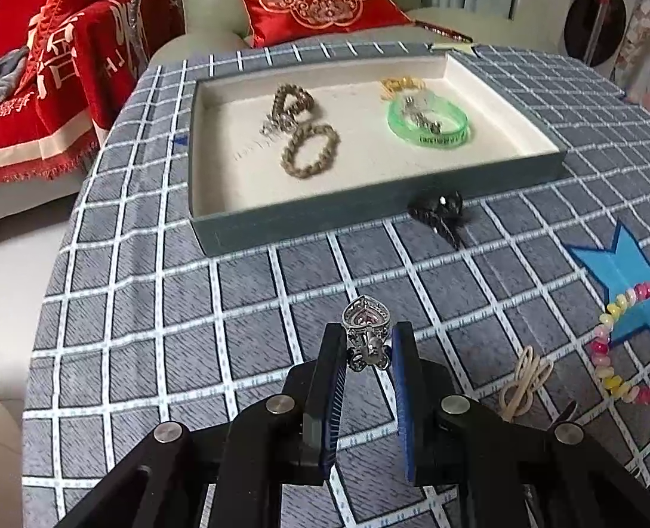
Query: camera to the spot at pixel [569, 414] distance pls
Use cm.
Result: 15.5 centimeters
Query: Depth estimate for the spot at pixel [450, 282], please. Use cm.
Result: 21.3 centimeters
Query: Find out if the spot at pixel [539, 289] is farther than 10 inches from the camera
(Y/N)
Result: N
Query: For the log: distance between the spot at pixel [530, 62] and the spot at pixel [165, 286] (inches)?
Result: 23.2 inches
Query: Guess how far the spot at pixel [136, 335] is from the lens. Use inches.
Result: 7.8 inches
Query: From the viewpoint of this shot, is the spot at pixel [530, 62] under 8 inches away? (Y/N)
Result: N
